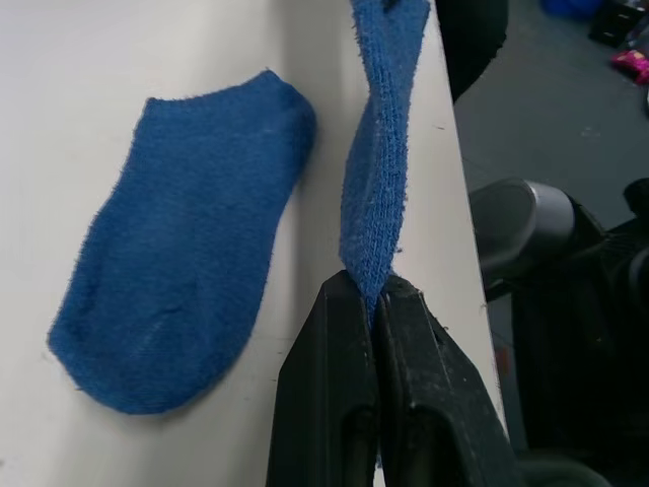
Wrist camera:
With the gripper opened to 50 millimeters, will the sock @ (158, 309) fit between the fingers? Return a boolean. Answer: False
